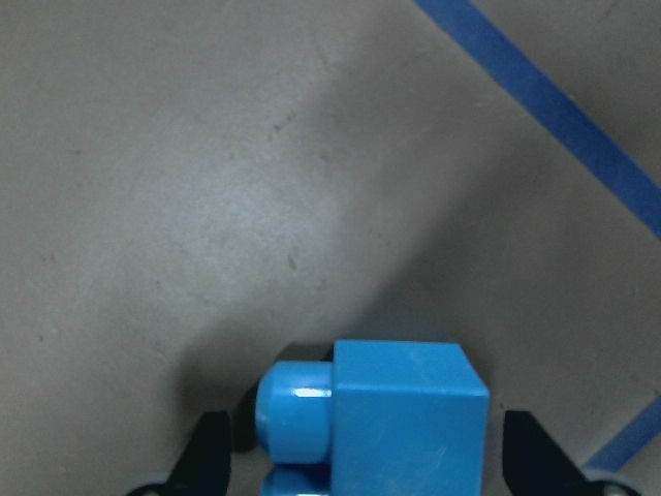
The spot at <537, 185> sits 5.3 inches from the camera.
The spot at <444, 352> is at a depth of 5.4 inches.
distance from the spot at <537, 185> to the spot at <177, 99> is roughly 4.1 inches
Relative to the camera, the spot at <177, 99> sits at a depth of 5.2 inches.
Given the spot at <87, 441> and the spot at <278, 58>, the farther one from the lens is the spot at <87, 441>.
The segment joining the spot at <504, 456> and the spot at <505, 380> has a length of 0.9 inches.
